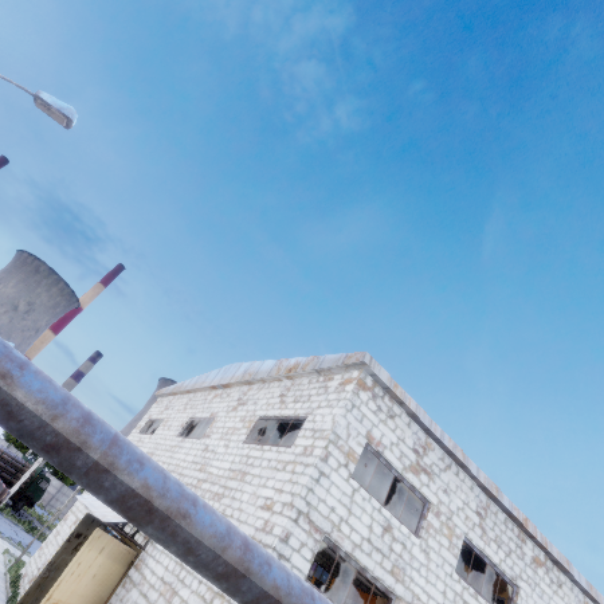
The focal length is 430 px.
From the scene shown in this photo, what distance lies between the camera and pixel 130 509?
4164mm

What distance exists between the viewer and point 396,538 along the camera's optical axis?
11.6 metres

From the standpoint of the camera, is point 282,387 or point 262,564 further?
point 282,387

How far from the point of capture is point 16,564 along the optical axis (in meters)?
22.1

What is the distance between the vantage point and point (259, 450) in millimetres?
13070

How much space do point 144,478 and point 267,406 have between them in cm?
1084

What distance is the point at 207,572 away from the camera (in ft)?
14.8

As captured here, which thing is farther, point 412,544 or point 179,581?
point 412,544

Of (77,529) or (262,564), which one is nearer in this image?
(262,564)

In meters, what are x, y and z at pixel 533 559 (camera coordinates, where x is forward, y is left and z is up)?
(14.70, -7.42, -8.34)

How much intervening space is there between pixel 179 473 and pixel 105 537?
13.4 feet

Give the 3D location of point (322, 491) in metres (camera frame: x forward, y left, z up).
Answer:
(10.61, -0.46, -4.61)

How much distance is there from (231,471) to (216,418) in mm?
4315

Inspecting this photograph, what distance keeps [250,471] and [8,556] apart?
70.7ft

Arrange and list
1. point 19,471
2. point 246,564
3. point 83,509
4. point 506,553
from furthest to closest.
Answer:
point 19,471
point 83,509
point 506,553
point 246,564

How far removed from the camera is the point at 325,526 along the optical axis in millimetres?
10435

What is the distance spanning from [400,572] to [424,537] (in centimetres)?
122

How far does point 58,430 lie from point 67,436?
106 millimetres

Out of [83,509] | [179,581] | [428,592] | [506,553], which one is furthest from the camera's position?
[83,509]

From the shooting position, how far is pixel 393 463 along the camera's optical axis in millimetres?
12149

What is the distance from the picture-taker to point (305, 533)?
397 inches

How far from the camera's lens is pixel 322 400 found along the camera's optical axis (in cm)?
1260

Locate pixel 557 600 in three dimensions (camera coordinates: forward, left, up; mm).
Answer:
(14910, -8258, -9756)
